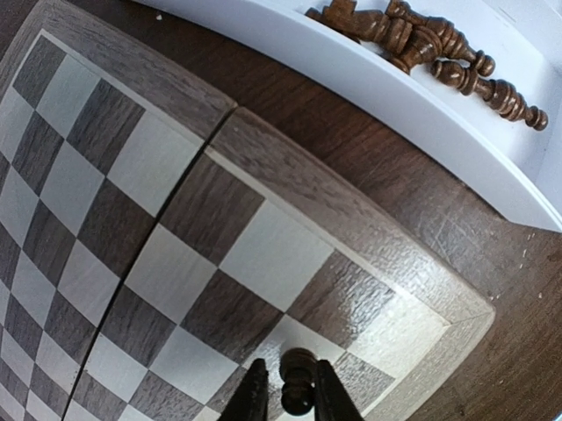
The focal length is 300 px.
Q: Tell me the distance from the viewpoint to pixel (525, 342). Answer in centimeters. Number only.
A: 13.6
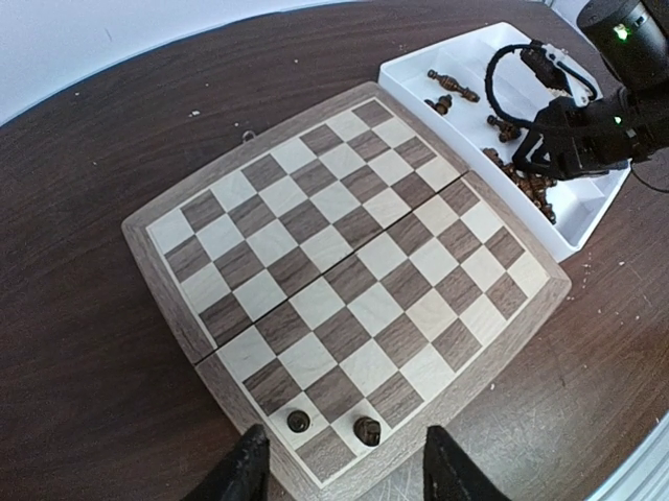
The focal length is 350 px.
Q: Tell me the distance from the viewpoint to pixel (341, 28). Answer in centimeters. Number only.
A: 41.6
